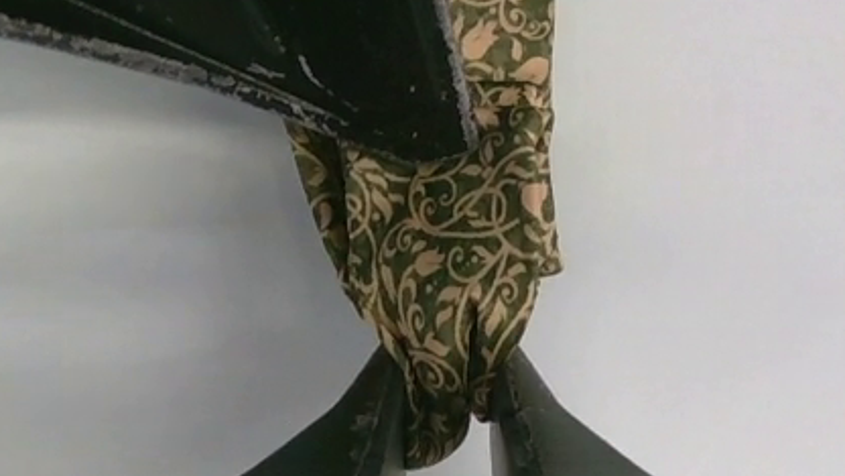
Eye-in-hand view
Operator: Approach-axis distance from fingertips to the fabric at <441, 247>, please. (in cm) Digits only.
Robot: 0.8
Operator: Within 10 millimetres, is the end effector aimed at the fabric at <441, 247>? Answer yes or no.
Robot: no
